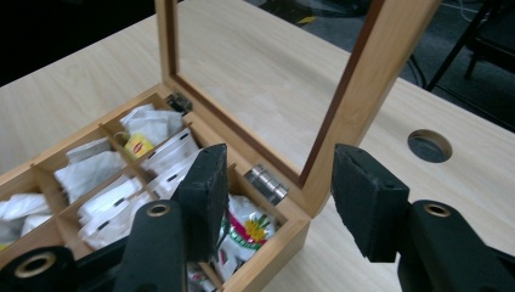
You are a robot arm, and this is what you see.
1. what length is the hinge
Looks like 4 cm.
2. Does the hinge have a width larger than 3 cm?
no
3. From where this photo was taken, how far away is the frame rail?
The camera is 14 cm from the frame rail.
